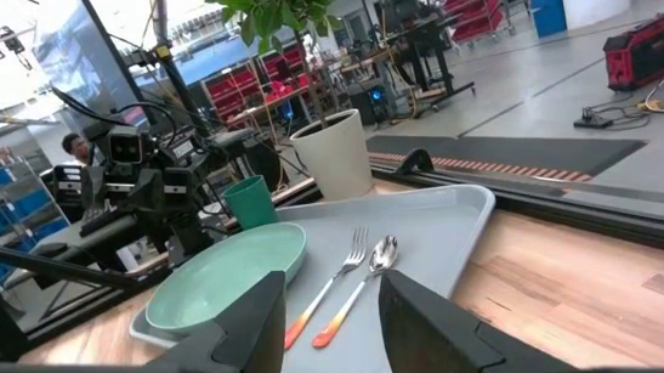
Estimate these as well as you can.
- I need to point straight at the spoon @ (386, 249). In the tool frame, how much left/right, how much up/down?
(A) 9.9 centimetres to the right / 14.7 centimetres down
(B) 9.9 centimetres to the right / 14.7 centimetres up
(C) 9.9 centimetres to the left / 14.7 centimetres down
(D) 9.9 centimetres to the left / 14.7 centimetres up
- (A)
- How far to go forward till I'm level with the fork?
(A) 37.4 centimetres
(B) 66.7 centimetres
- (A)
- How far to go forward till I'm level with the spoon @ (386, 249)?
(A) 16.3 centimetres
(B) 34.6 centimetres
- (B)
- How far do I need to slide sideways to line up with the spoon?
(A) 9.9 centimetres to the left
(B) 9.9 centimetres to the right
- (B)
